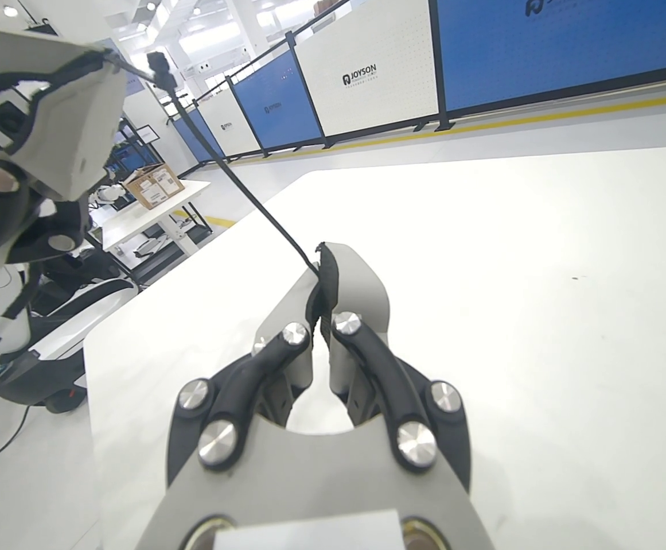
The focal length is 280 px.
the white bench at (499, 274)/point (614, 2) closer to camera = the white bench at (499, 274)
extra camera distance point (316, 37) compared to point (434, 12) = 19.9 inches
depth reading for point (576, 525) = 4.9 inches
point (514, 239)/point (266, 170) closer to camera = point (514, 239)
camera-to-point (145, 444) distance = 9.2 inches
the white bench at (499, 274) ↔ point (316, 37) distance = 114.6 inches
